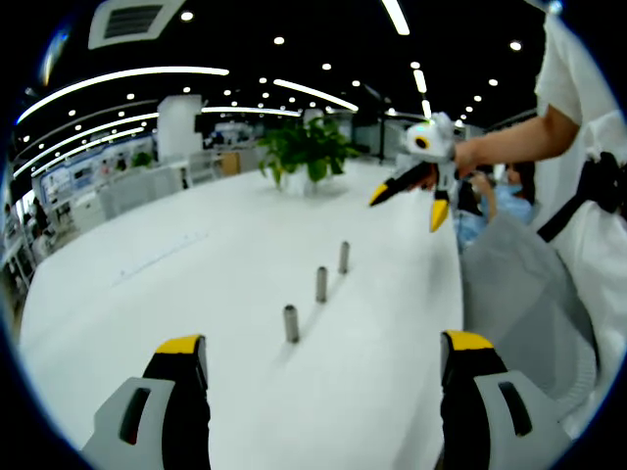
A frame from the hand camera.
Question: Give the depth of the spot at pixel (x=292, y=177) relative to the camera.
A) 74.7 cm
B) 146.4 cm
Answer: A

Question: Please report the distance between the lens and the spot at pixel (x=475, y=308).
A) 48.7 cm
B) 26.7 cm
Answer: B

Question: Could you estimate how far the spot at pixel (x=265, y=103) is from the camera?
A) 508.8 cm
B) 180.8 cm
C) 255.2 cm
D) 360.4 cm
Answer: A

